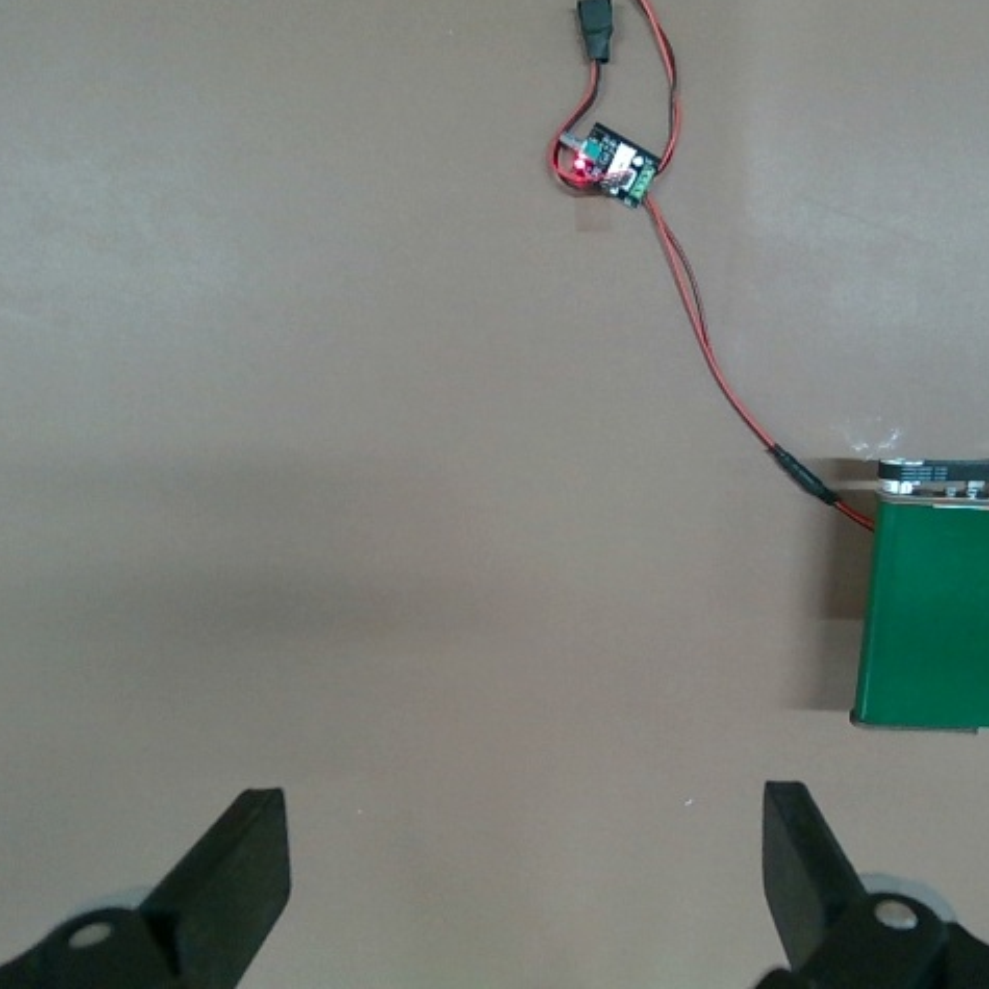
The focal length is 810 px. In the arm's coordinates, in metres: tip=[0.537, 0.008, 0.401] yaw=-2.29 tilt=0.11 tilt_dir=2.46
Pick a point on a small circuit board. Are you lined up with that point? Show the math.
Small circuit board: pixel (623, 167)
Going straight down, the gripper lands at: (564, 471)
Offset right in the image ≈ 0.042 m
Offset up in the image ≈ 0.199 m
Image right, in the arm's axes = (cos(yaw), sin(yaw)) = (cos(-2.29), sin(-2.29)) = (-0.659, -0.752)
Image up, in the arm's axes = (-sin(yaw), cos(yaw)) = (0.752, -0.659)
Move = offset right × image right + offset up × image up = 0.042 × (-0.659, -0.752) + 0.199 × (0.752, -0.659) = (0.122, -0.163) m
New position = tip + move = (0.537, 0.008) + (0.122, -0.163) = (0.659, -0.155) m
Distance to move = √(0.122² + (-0.163)²) = 0.204 m
Lined up (within 0.02 m)? 0.204 ≥ 0.02, so no
